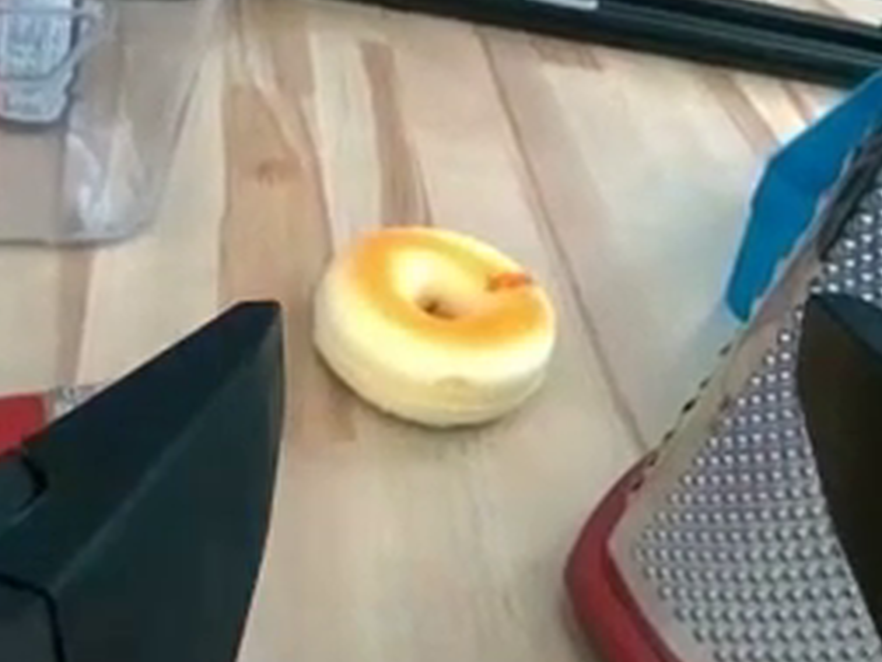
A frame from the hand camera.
Q1. Could a parallel gripper set to 4 cm close around the donut at pixel <435, 316>?
A1. No.

